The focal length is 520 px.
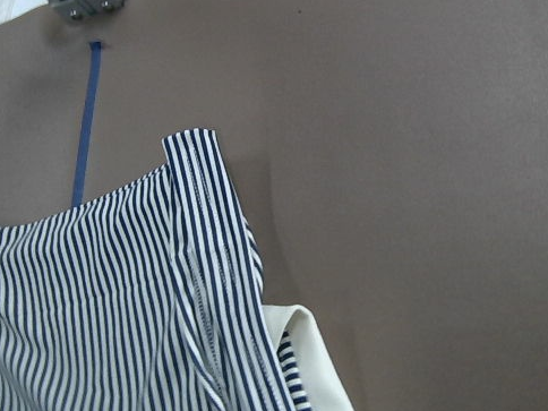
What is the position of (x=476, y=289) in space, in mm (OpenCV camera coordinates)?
(113, 47, 285)

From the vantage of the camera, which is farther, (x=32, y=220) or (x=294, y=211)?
(x=32, y=220)

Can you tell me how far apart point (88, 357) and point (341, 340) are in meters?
0.18

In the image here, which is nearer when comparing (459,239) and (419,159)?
(459,239)

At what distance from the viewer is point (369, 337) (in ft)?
0.98

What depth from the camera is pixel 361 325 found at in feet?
1.00

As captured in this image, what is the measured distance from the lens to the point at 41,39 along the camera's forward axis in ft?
1.65

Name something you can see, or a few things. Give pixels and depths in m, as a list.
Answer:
- cream collar (319, 385): 0.289 m

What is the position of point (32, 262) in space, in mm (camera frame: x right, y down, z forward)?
(-181, 43, 403)

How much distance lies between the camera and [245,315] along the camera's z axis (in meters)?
0.31

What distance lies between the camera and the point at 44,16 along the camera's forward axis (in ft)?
1.68

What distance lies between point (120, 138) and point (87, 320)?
14.4 cm

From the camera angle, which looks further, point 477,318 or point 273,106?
point 273,106

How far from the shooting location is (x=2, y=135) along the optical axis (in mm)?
478

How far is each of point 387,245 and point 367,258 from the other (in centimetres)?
1.5

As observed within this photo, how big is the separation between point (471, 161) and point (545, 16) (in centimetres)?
10.8

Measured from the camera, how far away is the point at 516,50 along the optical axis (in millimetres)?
324

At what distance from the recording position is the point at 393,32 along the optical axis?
0.36 metres
